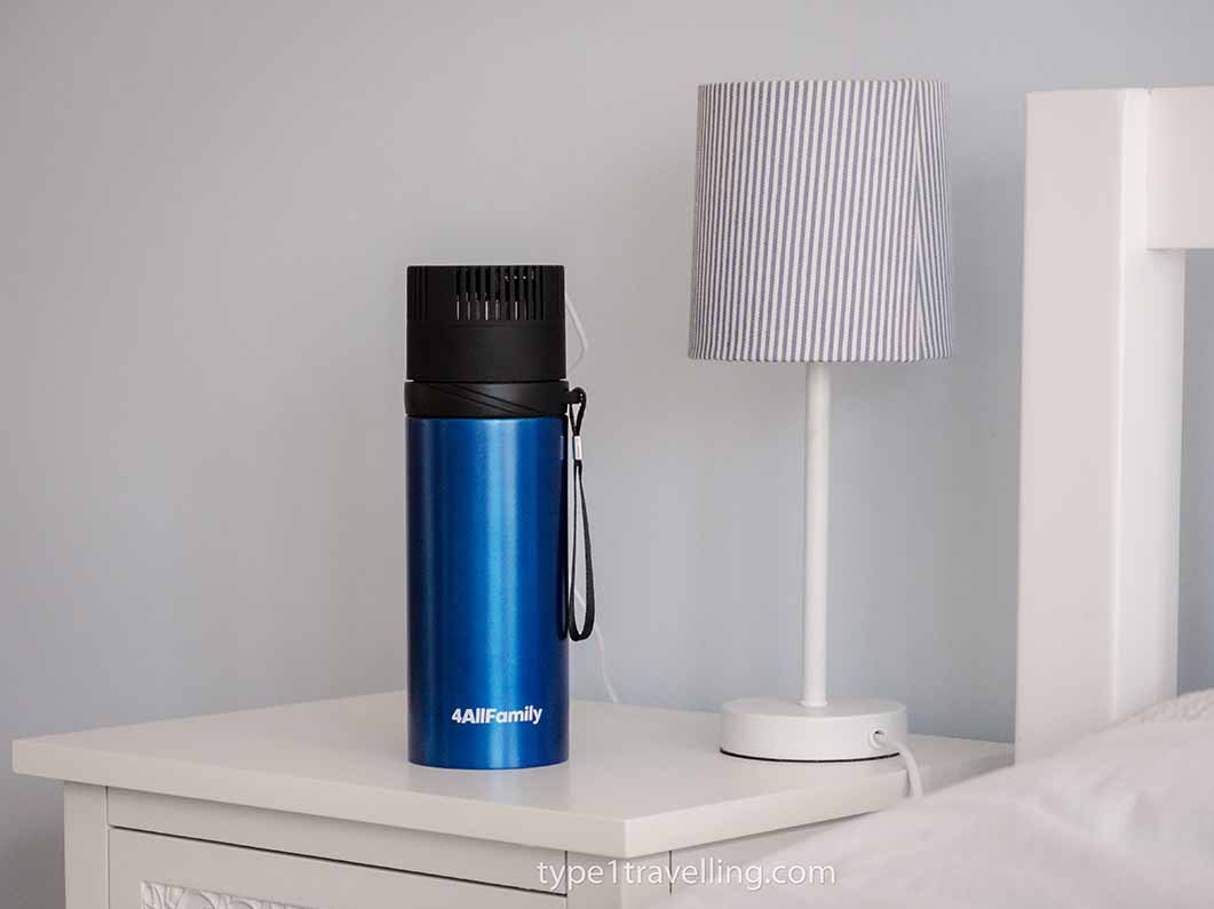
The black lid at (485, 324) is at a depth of 1.5 m.
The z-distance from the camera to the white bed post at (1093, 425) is 1.5 m.
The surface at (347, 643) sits 2.0 m from the camera.
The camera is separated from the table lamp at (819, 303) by 1.5 m.
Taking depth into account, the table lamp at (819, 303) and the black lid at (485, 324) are 0.2 m apart.
